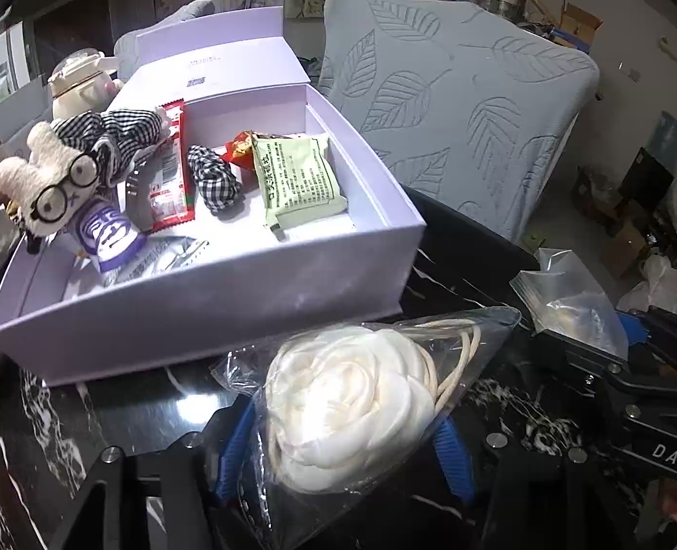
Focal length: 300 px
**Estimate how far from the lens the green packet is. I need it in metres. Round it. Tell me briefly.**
Close to 0.18 m.

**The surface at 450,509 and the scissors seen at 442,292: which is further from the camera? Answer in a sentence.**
I can't see the scissors here.

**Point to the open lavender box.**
227,310

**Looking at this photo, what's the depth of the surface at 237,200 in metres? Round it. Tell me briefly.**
Somewhere near 0.20 m.

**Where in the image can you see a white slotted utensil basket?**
This photo doesn't show any white slotted utensil basket.

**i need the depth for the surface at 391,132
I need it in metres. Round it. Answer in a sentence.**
I'd estimate 0.42 m.

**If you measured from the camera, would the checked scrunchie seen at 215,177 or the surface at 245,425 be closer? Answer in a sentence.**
The surface at 245,425 is closer to the camera.

